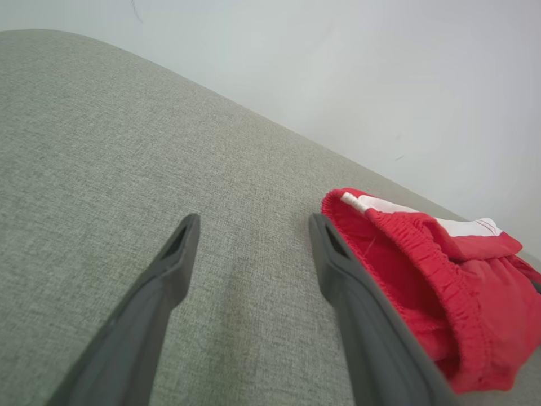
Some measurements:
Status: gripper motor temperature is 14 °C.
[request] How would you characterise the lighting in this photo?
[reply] Soft, even and fairly muted.
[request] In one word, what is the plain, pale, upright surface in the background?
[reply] Wall
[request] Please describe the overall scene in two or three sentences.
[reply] Two dark gripper fingers extend over a surface covered in grey-green fabric. A crumpled red cloth item with white sections lies on the right. A plain pale wall forms the background.
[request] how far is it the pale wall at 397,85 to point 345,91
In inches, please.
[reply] 3.5 in.
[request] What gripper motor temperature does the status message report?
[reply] 14 °C
